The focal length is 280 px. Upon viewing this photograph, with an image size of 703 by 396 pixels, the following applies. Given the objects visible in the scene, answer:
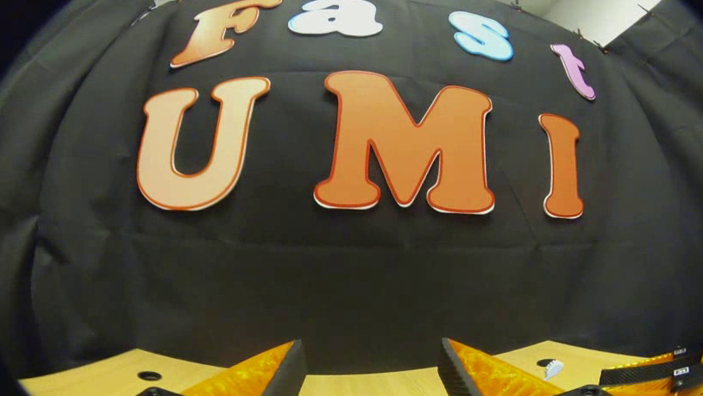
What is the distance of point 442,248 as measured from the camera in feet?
1.683

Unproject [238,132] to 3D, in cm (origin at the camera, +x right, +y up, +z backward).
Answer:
(-22.5, 15.2, -50.6)

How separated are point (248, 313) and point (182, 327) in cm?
17.9

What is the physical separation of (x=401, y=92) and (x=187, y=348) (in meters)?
0.796

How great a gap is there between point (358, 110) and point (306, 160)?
0.154 m

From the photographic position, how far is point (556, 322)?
52.4cm

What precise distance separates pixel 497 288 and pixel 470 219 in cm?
19.3

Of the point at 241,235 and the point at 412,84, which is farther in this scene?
the point at 412,84

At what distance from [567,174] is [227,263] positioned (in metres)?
0.826

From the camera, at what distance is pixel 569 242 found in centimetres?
54.2

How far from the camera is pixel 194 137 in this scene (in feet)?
1.643

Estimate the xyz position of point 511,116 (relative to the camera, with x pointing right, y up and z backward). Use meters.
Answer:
(0.379, 0.236, -0.566)

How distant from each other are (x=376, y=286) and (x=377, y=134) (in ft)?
1.086

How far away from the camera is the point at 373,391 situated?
439 mm

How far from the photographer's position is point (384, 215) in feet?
1.662

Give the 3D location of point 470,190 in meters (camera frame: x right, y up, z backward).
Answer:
(0.239, 0.022, -0.520)

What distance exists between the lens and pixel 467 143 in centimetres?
53.5

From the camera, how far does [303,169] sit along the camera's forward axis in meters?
0.503

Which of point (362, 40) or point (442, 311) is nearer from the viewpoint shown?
point (442, 311)

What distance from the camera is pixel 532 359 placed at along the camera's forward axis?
0.467m
